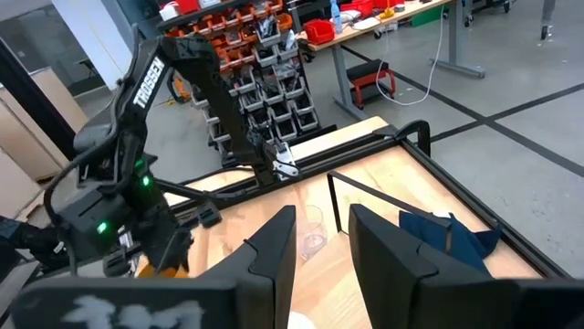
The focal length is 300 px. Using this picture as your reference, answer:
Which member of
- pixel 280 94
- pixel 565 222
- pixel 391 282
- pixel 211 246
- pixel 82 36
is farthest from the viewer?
pixel 82 36

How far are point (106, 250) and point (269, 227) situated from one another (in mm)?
346

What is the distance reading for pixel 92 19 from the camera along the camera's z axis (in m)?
4.295

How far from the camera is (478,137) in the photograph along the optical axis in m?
1.972

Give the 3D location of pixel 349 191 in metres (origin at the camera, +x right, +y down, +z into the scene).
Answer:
(0.132, 0.059, 0.699)

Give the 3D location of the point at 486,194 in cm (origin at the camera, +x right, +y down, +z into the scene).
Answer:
(104.3, 15.0, 157.7)

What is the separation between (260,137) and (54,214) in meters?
0.449

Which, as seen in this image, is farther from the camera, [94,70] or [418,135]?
[94,70]

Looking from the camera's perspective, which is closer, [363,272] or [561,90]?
[363,272]

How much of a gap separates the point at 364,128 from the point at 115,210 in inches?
27.50

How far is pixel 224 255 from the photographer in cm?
64.8

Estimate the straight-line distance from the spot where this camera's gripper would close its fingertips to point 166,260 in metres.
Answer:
0.364

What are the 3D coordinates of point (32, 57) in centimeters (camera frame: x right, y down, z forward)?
(-375.5, -157.0, 421.7)

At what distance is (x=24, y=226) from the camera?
0.705 m

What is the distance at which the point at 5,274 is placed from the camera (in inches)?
89.97

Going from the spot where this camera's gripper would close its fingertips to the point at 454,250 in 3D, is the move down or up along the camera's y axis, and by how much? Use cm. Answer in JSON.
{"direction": "down", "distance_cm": 10.5}

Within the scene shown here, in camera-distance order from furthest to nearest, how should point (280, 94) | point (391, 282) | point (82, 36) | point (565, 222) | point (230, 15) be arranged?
point (82, 36) → point (280, 94) → point (230, 15) → point (565, 222) → point (391, 282)

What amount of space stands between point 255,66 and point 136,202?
191.2 cm

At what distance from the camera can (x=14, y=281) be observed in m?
2.247

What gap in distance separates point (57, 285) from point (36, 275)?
304.8 cm

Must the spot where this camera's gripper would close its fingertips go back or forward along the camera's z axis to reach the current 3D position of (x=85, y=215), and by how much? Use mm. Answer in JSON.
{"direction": "forward", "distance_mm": 226}

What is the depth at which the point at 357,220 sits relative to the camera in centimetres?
9.2

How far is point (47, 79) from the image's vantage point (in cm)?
343.8

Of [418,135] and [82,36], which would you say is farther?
[82,36]

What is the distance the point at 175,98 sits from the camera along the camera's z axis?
4.435 meters

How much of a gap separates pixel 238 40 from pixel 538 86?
2.288 meters

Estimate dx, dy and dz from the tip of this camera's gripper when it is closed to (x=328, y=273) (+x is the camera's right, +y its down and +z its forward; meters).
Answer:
(0.049, 0.159, 0.378)
